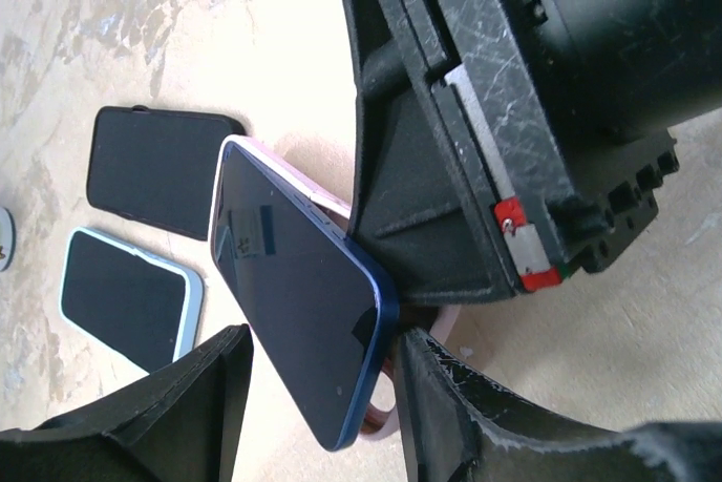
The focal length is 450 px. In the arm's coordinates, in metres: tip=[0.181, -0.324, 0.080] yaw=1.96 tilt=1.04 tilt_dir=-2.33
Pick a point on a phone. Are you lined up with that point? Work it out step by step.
Phone: pixel (314, 293)
Where the gripper would land, going straight down: (324, 332)
Offset right in the image ≈ -0.007 m
Offset up in the image ≈ 0.013 m
Image right, in the arm's axes = (cos(yaw), sin(yaw)) = (cos(1.96), sin(1.96)) = (-0.379, 0.925)
Image up, in the arm's axes = (-sin(yaw), cos(yaw)) = (-0.925, -0.379)
Move = offset right × image right + offset up × image up = -0.007 × (-0.379, 0.925) + 0.013 × (-0.925, -0.379) = (-0.009, -0.011) m
New position = tip + move = (0.181, -0.324) + (-0.009, -0.011) = (0.172, -0.335) m
Distance to move = √((-0.009)² + (-0.011)²) = 0.014 m
Lined up (within 0.02 m)? 0.014 < 0.02, so yes
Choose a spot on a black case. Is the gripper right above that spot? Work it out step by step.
Black case: pixel (182, 210)
Where the gripper would land, going straight down: (324, 332)
Offset right in the image ≈ -0.149 m
Offset up in the image ≈ 0.062 m
Image right, in the arm's axes = (cos(yaw), sin(yaw)) = (cos(1.96), sin(1.96)) = (-0.379, 0.925)
Image up, in the arm's axes = (-sin(yaw), cos(yaw)) = (-0.925, -0.379)
Move = offset right × image right + offset up × image up = -0.149 × (-0.379, 0.925) + 0.062 × (-0.925, -0.379) = (-0.001, -0.161) m
New position = tip + move = (0.181, -0.324) + (-0.001, -0.161) = (0.180, -0.485) m
Distance to move = √((-0.001)² + (-0.161)²) = 0.161 m
Lined up (within 0.02 m)? 0.161 ≥ 0.02, so no
